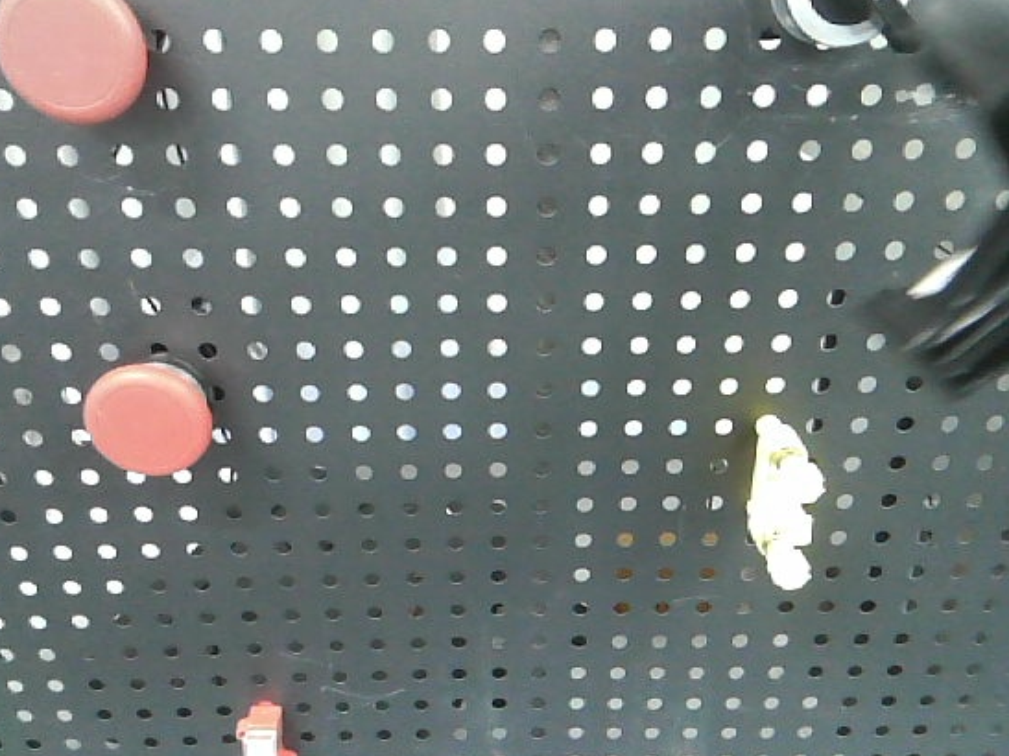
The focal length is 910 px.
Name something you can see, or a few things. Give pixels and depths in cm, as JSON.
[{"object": "black perforated pegboard panel", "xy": [332, 443], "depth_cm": 31.6}]
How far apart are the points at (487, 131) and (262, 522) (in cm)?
15.9
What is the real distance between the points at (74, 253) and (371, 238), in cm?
9.3
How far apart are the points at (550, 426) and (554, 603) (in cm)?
7.6
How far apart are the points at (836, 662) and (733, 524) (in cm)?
8.2
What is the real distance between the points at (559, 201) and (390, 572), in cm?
15.1
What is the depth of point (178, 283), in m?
0.289
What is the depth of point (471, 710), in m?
0.372
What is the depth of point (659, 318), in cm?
29.7
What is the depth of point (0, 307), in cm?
29.1
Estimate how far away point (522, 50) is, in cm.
26.1
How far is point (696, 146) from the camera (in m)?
0.273
